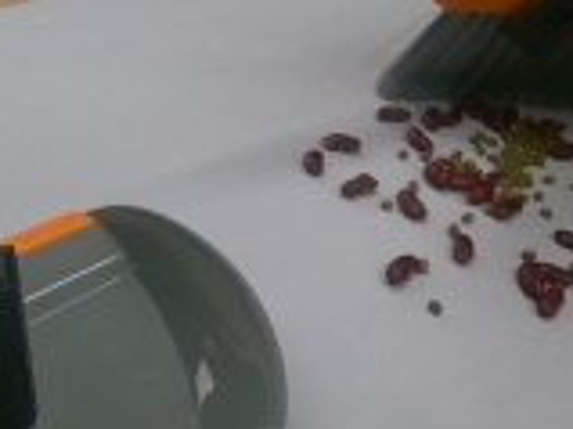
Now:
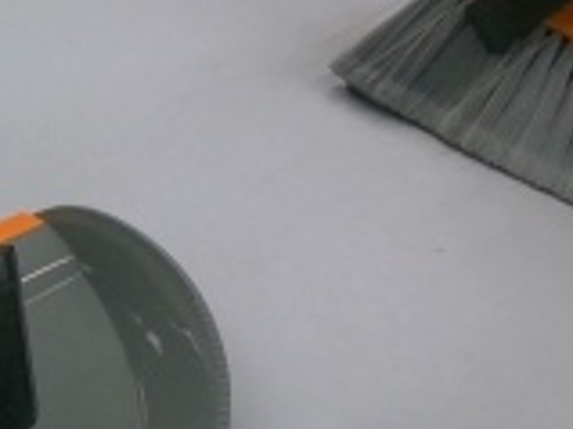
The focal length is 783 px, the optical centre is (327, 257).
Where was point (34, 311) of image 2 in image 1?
[81, 308]
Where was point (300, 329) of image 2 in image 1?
[343, 329]
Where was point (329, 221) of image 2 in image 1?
[368, 226]
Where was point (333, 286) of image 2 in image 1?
[373, 288]
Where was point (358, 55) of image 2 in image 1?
[393, 67]
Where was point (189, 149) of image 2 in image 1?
[230, 154]
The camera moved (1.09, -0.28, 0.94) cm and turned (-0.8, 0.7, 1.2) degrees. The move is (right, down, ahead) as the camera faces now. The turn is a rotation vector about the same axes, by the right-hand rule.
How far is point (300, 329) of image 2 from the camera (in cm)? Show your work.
In image 1: (343, 329)
Lens distortion: small
Without the rotation = (343, 329) rotated by (0.8, -0.7, -1.2) degrees = (335, 318)
Shift in x = 335 - 300 = 35 px
Pixels from centre = 335 - 327 = 8 px
Depth = (focal length * move right - pixels from centre * move ahead) / shift = (783 * 1.09 - 8 * 0.94) / 35 = (853.47 - 7.52) / 35 = 845.95 / 35 = 24.2 cm
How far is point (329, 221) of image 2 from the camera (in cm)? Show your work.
In image 1: (368, 226)
Lens distortion: small
Without the rotation = (368, 226) rotated by (0.8, -0.7, -1.2) degrees = (358, 214)
Shift in x = 358 - 329 = 29 px
Pixels from centre = 358 - 327 = 31 px
Depth = (focal length * move right - pixels from centre * move ahead) / shift = (783 * 1.09 - 31 * 0.94) / 29 = (853.47 - 29.14) / 29 = 824.33 / 29 = 28.4 cm
